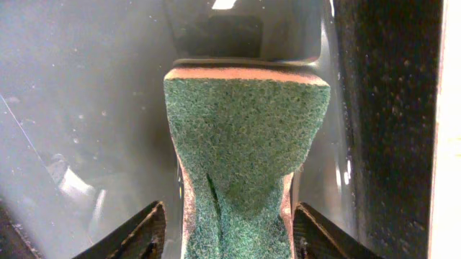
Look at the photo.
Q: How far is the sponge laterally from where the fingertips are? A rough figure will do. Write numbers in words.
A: right by six millimetres
